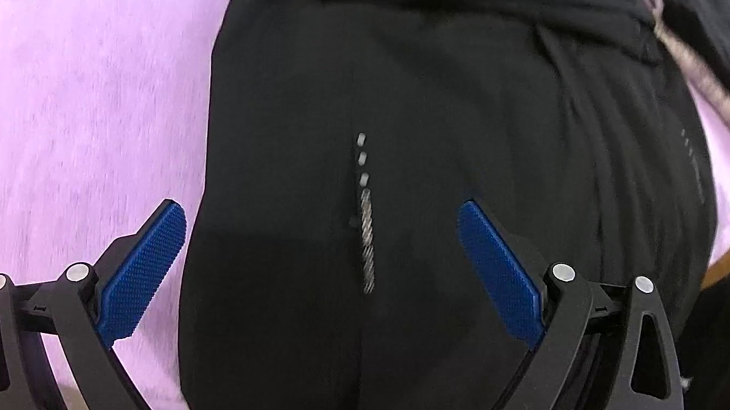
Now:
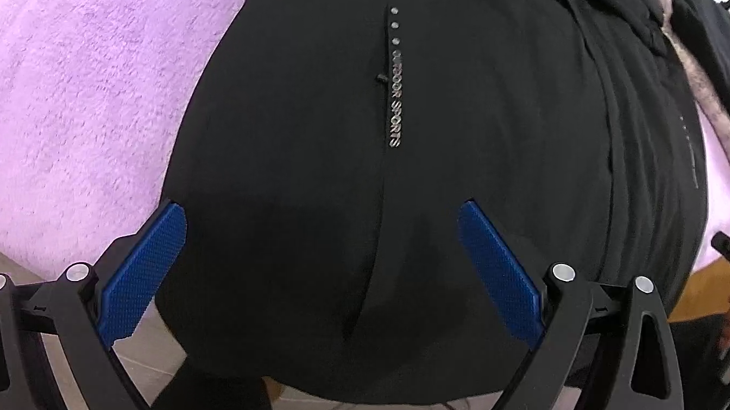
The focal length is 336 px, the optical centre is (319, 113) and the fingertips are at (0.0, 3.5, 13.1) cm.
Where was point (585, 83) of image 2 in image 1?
[571, 149]
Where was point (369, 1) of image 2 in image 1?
[332, 135]
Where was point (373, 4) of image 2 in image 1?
[337, 136]
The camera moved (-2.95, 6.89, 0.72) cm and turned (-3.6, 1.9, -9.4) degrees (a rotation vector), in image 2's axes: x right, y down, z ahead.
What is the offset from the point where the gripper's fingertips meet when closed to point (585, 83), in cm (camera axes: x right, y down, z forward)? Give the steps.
Same point in image 1: (571, 149)
Lens distortion: too large to triangulate
Depth by eye ≈ 18.8 cm
Right of the camera ≈ 19.5 cm
Down from the camera ≈ -2.2 cm
From the fingertips = (right, down, depth) - fingertips = (19.5, -2.2, 18.8) - (0.0, 3.5, 13.1) = (19.5, -5.7, 5.7) cm
Would the fingertips close on that exact spot? no
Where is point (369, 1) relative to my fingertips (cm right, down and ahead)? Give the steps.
Same point in image 1: (332, 135)
Lens distortion: small
With the camera's turn undone = (332, 135) rotated by (3.6, -1.9, 9.4) degrees = (319, 115)
Shift in y = 115 - 1 = 114 px
Pixels from centre = 115 - 113 = 2 px
Depth = (focal length · move down - pixels from centre · move ahead) / shift = (336 · 6.89 - 2 · 0.72) / 114 = (2315.04 - 1.44) / 114 = 2313.6 / 114 = 20.3 cm
Right of the camera ≈ 3.2 cm
Down from the camera ≈ -7.1 cm
From the fingertips = (right, down, depth) - fingertips = (3.2, -7.1, 20.3) - (0.0, 3.5, 13.1) = (3.2, -10.6, 7.2) cm
Would the fingertips close on that exact spot? no
